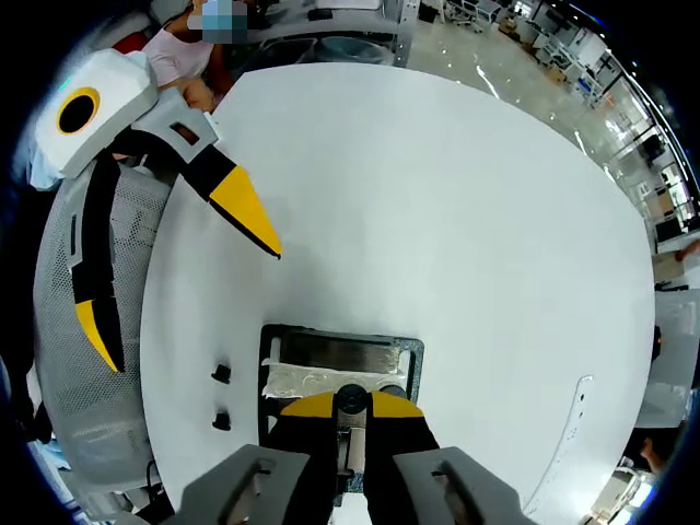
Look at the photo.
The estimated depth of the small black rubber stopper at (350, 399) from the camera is 11.3 cm.
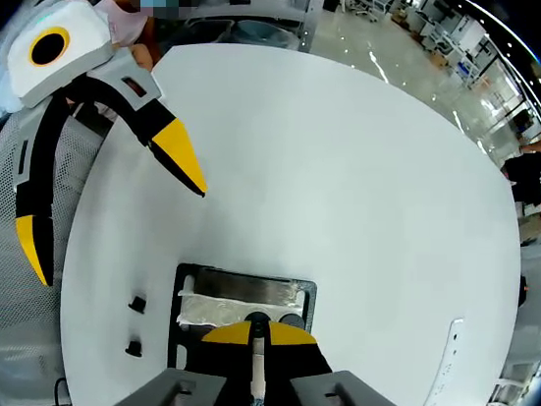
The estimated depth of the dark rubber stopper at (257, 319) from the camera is 11.4 cm.
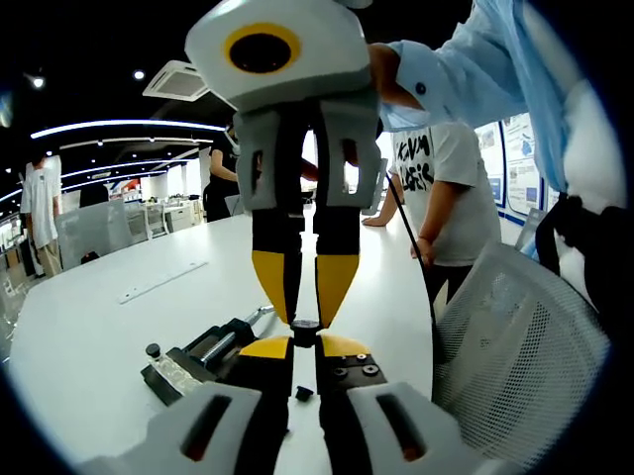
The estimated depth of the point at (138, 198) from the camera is 489.4 cm.
